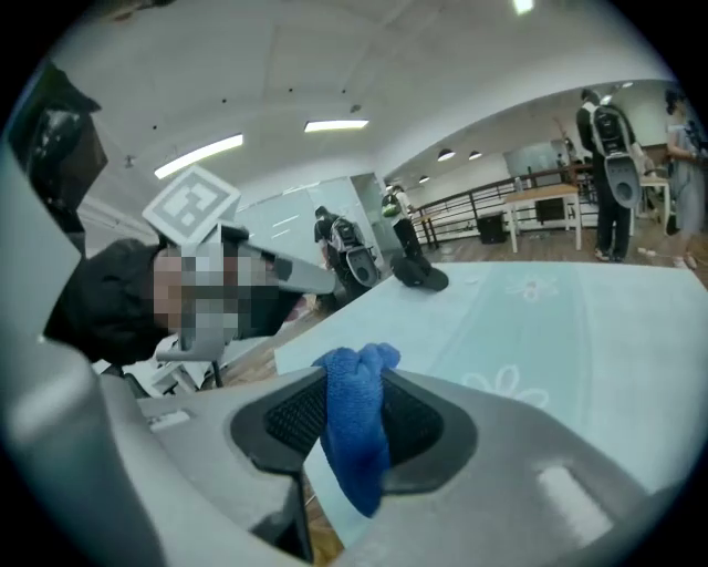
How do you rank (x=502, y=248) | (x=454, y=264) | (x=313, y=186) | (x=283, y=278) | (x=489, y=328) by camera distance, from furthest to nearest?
(x=313, y=186) → (x=502, y=248) → (x=454, y=264) → (x=489, y=328) → (x=283, y=278)

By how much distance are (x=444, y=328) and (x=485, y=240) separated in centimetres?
297.9

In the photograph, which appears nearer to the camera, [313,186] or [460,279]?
[460,279]

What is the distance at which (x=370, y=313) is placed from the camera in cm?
57.8

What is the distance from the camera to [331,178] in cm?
321.1

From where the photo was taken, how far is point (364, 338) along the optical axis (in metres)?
0.46

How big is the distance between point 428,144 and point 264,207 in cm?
345.4

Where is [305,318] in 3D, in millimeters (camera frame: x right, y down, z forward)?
(-966, 632, 3008)

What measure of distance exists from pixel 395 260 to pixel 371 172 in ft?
13.29

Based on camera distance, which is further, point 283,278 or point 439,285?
point 439,285

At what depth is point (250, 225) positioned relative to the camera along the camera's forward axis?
257.5 cm

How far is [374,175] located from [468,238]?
2.72 metres

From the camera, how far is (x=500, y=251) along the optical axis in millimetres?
1983

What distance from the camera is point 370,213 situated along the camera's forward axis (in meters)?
4.05

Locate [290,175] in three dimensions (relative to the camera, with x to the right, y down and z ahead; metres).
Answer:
(-1.326, -2.158, 2.819)

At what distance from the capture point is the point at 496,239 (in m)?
2.26

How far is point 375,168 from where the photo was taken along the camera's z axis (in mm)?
3693
